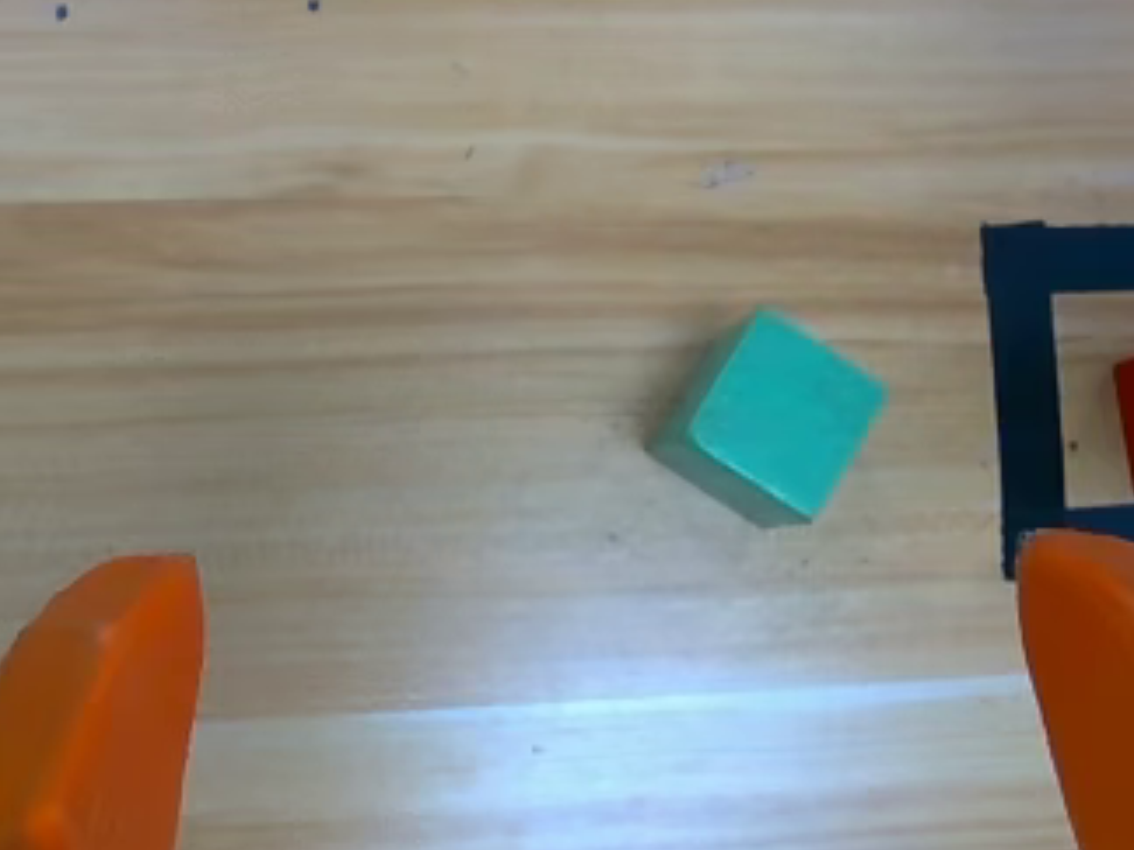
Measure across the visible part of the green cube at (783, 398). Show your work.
Physical size ≈ 4.9 cm
Opposite edges: (717, 497), (822, 340)
Size in pixels = √((822 - 717)² + (497 - 340)²) = 189 px
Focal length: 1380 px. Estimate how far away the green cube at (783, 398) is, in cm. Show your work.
Distance = focal length · physical size / size in pixels = 1380 · 4.9 / 189 = 35.8 cm
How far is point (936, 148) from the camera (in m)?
0.398
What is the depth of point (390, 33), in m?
0.379
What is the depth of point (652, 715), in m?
0.379
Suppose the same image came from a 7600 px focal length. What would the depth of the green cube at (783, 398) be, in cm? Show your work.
Distance = focal length · physical size / size in pixels = 7600 · 4.9 / 189 = 197.0 cm
